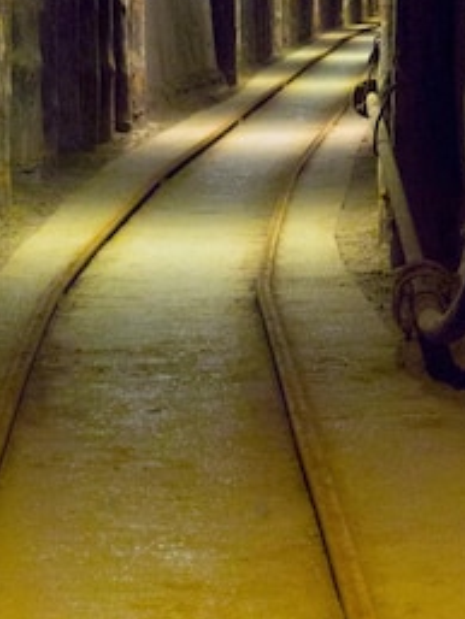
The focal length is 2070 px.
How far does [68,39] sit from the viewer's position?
62.4 ft

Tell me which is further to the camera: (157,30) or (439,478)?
(157,30)

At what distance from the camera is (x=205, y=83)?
89.9 ft

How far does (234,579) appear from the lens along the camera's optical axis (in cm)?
646

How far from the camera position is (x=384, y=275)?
41.2 feet

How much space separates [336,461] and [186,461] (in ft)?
1.89

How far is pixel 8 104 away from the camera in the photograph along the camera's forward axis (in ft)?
49.2

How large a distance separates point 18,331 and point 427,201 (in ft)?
8.01

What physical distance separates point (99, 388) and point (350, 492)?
2164mm

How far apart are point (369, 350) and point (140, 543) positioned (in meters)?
3.54

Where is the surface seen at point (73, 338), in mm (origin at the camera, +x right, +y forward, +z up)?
(-811, 10562, -148)

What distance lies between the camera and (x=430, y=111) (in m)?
11.3

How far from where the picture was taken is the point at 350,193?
1730cm

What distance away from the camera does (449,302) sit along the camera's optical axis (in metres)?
9.46

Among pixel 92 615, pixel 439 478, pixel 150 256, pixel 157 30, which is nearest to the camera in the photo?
pixel 92 615

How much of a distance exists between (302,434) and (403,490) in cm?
84

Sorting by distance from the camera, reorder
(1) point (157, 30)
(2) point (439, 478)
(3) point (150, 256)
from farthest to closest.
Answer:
(1) point (157, 30) → (3) point (150, 256) → (2) point (439, 478)

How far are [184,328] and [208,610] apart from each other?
476cm

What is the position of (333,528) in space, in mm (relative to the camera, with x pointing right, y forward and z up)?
(327, 6830, -712)

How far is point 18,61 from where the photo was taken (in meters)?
16.9

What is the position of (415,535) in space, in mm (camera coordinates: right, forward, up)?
(595, 6868, -737)

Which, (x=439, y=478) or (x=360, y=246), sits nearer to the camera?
(x=439, y=478)

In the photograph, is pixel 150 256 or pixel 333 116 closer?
pixel 150 256
